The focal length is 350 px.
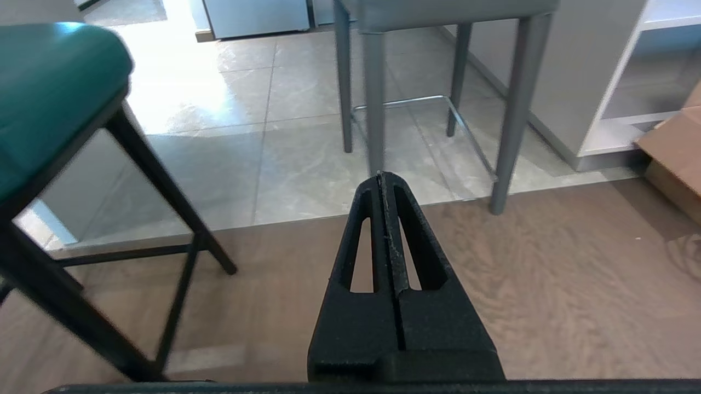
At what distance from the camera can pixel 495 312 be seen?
839 millimetres

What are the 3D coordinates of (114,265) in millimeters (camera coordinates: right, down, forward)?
(-687, 194, 1014)

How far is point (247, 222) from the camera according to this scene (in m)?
1.11

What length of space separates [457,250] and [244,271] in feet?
1.94

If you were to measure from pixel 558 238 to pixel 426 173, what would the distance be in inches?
17.81

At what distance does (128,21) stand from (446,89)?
9.204 feet

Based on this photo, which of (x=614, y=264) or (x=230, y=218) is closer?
(x=614, y=264)

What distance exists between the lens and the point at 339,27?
1052 mm

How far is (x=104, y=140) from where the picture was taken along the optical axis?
1.26 meters

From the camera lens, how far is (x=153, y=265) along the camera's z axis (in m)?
1.00

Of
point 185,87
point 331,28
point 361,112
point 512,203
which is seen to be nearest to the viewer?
point 512,203

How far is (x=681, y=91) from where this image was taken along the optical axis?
1.29 meters

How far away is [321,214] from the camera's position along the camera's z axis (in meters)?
1.12

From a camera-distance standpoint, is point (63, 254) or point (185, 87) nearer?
point (63, 254)

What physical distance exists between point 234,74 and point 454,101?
129.1cm

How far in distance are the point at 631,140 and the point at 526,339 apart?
2.469 feet

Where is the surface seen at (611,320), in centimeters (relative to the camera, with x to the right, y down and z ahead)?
(59.7, 28.3, 80.7)

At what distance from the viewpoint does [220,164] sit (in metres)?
1.34

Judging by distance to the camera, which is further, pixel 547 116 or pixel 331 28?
pixel 331 28

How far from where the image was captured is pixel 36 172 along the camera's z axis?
0.37 m

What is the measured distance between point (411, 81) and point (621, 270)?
1.24 m

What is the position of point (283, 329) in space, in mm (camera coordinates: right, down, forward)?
(-165, 314, 842)

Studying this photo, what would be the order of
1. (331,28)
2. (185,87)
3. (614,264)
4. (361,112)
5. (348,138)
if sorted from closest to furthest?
(614,264)
(348,138)
(361,112)
(185,87)
(331,28)
